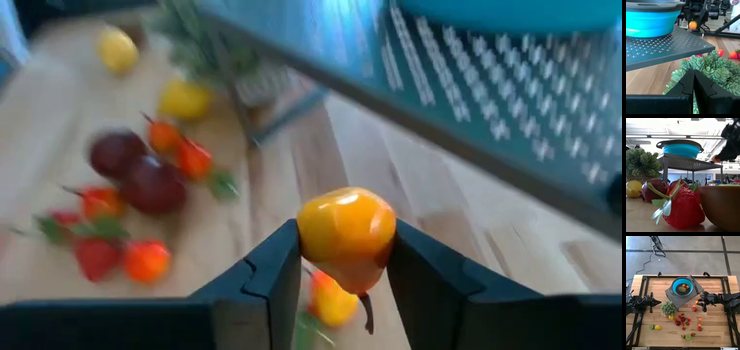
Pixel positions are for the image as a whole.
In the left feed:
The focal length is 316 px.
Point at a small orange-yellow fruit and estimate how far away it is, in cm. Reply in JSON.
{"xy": [346, 230], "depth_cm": 8.6}
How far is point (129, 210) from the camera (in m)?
0.275
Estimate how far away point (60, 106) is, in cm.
37.7
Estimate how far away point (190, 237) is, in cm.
25.5
